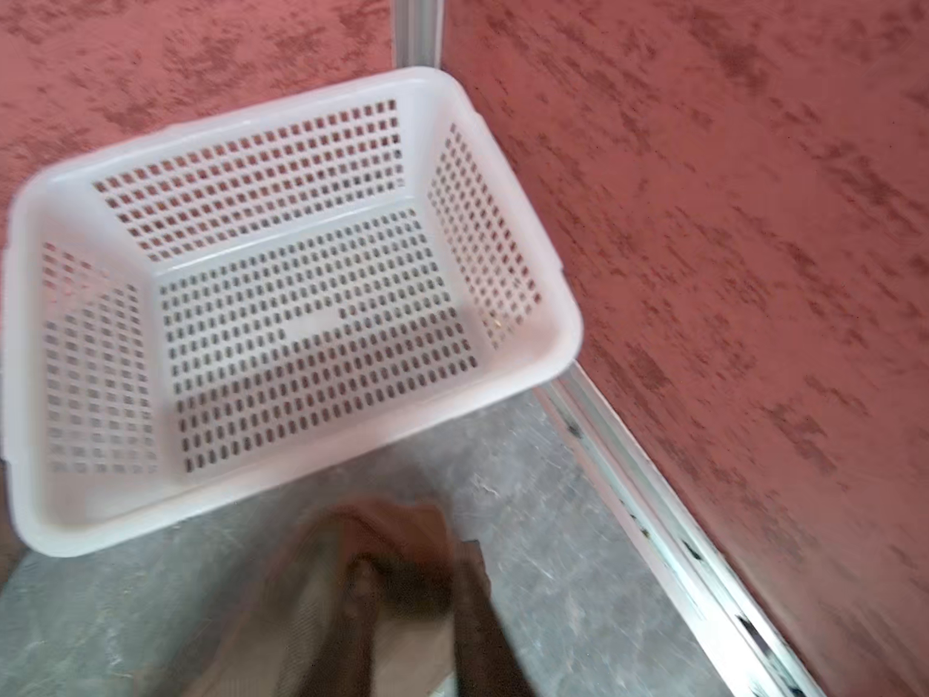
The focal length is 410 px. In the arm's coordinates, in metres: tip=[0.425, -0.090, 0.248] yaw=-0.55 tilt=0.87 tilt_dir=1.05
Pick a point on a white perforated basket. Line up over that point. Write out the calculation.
White perforated basket: pixel (16, 316)
Spot straight below the gripper: (412, 555)
Offset right in the picture: about -0.251 m
Offset up in the picture: about 0.134 m
Picture right, in the arm's axes = (cos(yaw), sin(yaw)) = (cos(-0.55), sin(-0.55)) = (0.853, -0.523)
Picture up, in the arm's axes = (-sin(yaw), cos(yaw)) = (0.523, 0.853)
Move = offset right * picture right + offset up * picture up = -0.251 * (0.853, -0.523) + 0.134 * (0.523, 0.853) = (-0.144, 0.246) m
Target = tip + move = (0.425, -0.090) + (-0.144, 0.246) = (0.281, 0.156) m
Distance to move = sqrt((-0.144)^2 + 0.246^2) = 0.285 m
Lined up to begin with (within 0.02 m)? 0.285 >= 0.02, so no
